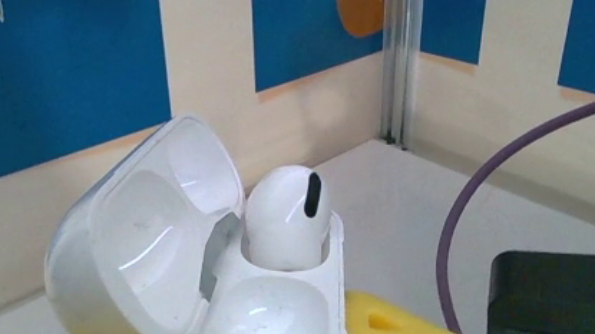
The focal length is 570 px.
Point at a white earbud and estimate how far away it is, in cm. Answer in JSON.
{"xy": [288, 211], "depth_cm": 9.0}
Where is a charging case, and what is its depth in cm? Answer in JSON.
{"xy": [152, 275], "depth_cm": 6.7}
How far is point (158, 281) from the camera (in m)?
0.067
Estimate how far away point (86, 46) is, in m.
0.565
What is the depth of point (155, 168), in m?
0.083
